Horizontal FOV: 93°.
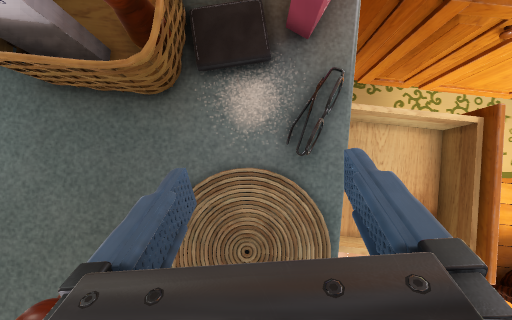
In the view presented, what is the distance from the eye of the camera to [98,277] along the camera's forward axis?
0.069 meters

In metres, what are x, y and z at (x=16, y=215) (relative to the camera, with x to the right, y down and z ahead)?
(-0.354, 0.082, 0.363)

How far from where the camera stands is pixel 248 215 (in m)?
0.359

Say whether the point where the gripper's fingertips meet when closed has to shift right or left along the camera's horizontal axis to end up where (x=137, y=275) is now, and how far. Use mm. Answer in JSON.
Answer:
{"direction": "left", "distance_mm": 38}

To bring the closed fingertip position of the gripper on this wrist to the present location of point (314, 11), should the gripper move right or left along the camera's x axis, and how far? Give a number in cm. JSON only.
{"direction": "right", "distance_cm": 7.0}

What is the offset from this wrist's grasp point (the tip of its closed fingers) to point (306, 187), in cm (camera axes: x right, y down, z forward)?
(7.0, 3.0, 21.4)

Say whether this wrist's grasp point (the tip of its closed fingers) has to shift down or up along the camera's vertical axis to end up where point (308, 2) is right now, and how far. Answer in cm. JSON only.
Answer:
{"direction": "up", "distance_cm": 20.8}

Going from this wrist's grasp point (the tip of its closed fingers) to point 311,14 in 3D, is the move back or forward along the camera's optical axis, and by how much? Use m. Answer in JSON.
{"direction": "forward", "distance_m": 0.171}

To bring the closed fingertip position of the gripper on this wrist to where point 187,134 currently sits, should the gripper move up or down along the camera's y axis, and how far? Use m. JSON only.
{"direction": "up", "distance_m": 0.050}

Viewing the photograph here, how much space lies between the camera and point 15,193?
36.5 centimetres

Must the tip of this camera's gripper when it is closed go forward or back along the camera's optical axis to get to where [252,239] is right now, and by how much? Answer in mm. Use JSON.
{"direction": "forward", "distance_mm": 205}

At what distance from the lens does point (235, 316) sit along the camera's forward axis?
2.09 inches

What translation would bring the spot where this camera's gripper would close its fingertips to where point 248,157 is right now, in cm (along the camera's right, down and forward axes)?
(-1.7, -1.5, 21.6)

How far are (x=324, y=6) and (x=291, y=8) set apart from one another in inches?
1.88

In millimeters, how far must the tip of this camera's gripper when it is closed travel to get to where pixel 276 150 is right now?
220

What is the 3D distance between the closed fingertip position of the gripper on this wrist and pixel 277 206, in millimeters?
217

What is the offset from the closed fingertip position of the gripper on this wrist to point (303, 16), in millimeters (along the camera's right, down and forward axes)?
(59, -207, 182)

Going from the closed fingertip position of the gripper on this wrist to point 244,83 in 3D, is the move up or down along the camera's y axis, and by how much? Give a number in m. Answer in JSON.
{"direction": "up", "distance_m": 0.128}

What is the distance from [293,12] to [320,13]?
0.038m

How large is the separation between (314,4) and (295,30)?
0.228 feet
